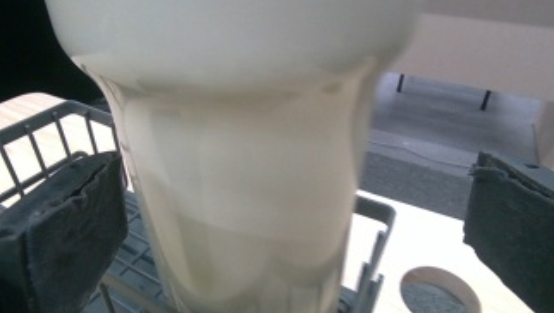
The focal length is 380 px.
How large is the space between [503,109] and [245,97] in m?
2.209

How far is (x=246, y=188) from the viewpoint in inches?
3.67

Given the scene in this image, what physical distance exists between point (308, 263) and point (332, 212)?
0.060 ft

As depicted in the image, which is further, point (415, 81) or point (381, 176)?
point (415, 81)

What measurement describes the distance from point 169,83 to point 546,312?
85 millimetres

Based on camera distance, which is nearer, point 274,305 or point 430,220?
point 274,305

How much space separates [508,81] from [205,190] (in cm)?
148.1

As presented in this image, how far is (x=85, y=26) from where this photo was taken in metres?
0.073

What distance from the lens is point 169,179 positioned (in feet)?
0.314

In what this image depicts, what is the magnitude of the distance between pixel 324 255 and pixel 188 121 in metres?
0.063

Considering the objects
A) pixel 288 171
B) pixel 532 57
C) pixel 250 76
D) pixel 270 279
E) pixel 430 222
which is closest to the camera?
pixel 250 76

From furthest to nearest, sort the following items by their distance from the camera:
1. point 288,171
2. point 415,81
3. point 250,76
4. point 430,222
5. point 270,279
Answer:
1. point 415,81
2. point 430,222
3. point 270,279
4. point 288,171
5. point 250,76

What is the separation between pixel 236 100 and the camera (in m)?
0.075

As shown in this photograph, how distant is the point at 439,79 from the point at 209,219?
1.467 metres

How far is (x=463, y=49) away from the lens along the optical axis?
4.254 feet

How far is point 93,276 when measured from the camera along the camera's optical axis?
7.7cm

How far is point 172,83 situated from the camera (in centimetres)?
7.2

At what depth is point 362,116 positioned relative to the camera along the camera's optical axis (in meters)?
0.099

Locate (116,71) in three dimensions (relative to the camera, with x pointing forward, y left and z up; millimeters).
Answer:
(75, 33, 18)

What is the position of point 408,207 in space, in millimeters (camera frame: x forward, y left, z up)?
(334, -114, -44)

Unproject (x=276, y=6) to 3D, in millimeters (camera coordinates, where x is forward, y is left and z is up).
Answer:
(64, 0, 26)

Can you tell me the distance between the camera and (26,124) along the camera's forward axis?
9.14 inches

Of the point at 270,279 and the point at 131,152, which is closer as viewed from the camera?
the point at 131,152
